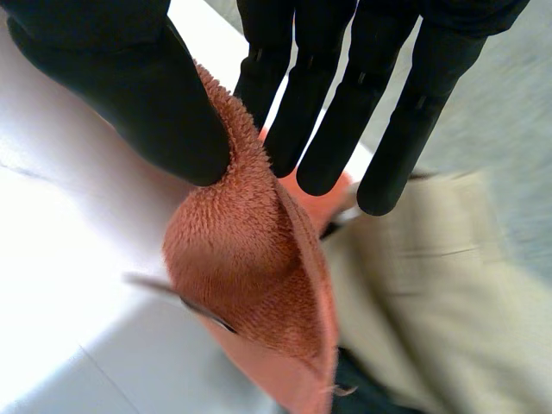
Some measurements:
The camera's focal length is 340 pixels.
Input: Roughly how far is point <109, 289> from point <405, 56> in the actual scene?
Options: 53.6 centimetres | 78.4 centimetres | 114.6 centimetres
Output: 53.6 centimetres
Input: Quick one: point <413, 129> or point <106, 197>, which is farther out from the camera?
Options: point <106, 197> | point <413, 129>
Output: point <106, 197>
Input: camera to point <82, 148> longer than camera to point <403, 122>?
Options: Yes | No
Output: Yes
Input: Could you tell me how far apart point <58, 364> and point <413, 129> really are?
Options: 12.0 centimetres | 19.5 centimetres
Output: 19.5 centimetres
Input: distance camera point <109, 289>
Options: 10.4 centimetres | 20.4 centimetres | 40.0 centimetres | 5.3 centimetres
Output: 20.4 centimetres
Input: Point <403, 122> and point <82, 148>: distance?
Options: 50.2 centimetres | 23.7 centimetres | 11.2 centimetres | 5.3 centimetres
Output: 23.7 centimetres
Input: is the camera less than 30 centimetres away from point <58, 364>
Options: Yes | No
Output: Yes
